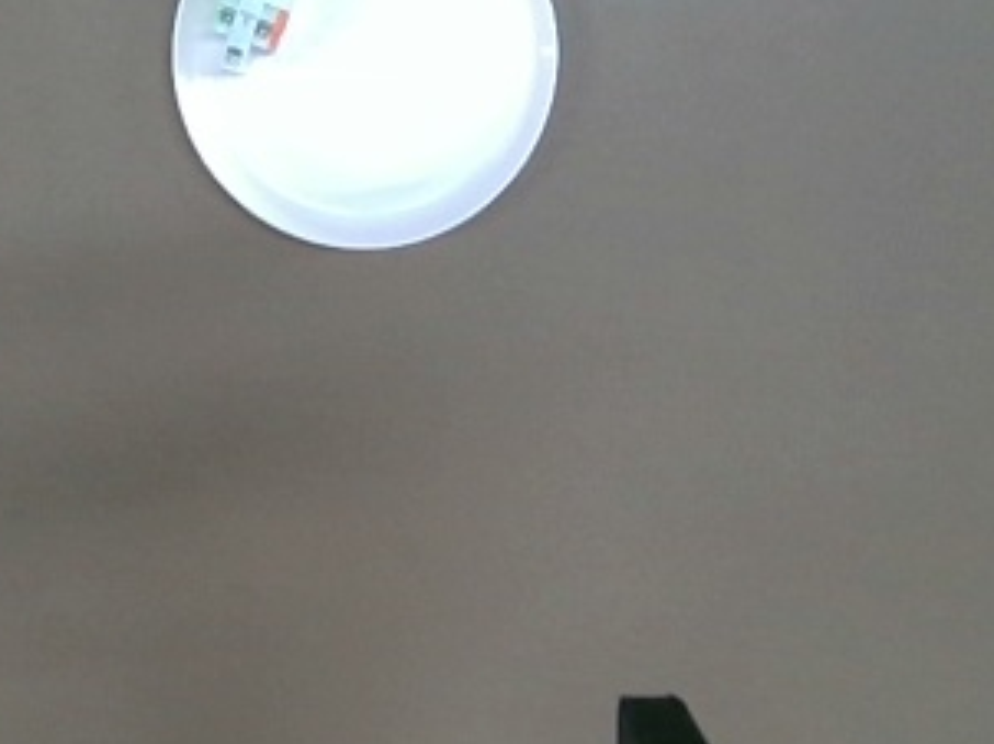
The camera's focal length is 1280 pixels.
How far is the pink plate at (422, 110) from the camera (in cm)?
61.5
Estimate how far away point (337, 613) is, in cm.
67.3
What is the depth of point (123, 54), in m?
0.63
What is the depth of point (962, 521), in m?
0.65
